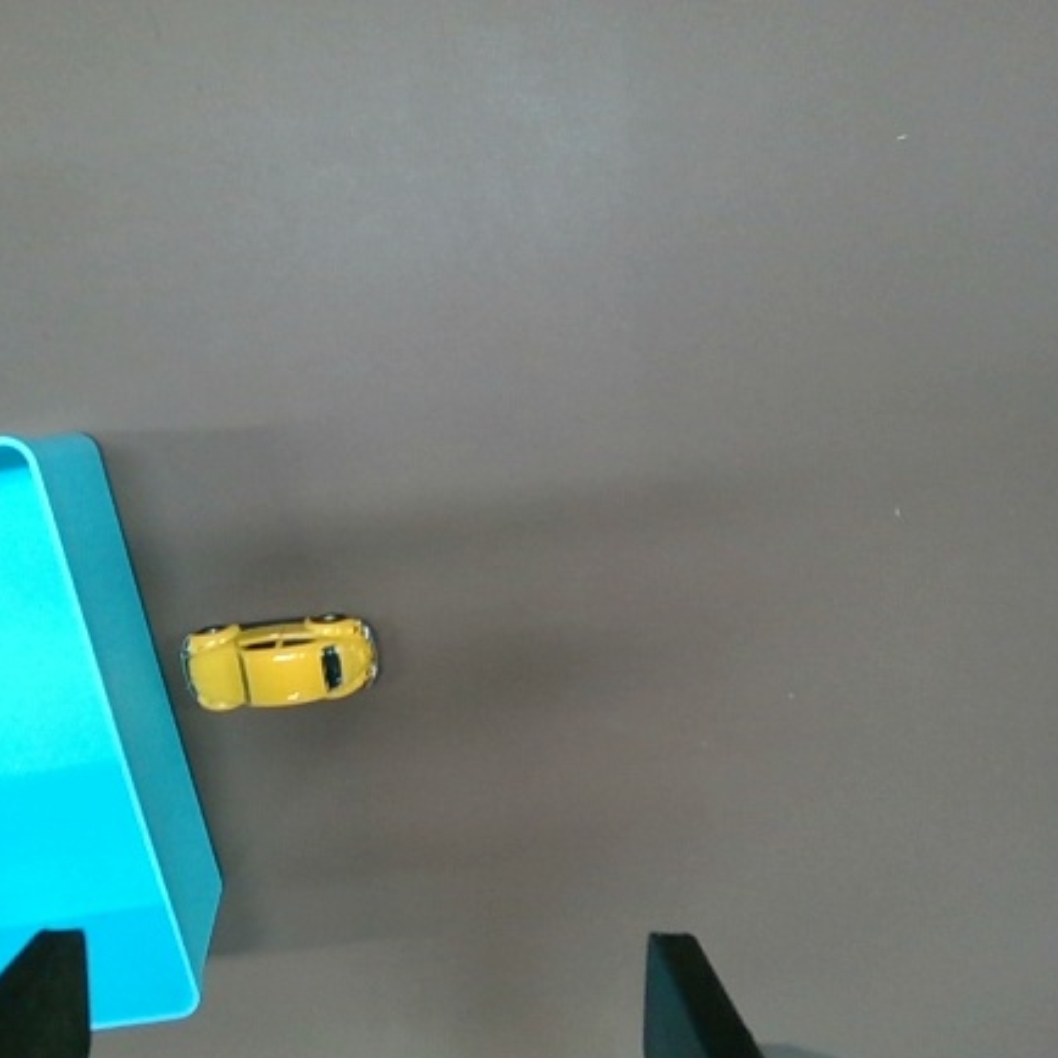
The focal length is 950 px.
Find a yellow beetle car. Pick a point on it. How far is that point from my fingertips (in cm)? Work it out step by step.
Where the fingertips would meet: pixel (372, 952), depth: about 16.4 cm
Yellow beetle car: pixel (296, 659), depth: about 51.2 cm
Forward = object depth - fingertip depth = 51.2 - 16.4 = 34.8 cm
Right of the fingertips: about -6.3 cm
Down from the fingertips: about -2.8 cm
Straight-line distance = sqrt(forward^2 + right^2 + down^2) = sqrt(34.8^2 + (-6.3)^2 + (-2.8)^2) = 35.5 cm
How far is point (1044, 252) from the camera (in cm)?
47.9
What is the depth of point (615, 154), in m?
0.467
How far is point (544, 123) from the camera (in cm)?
46.3
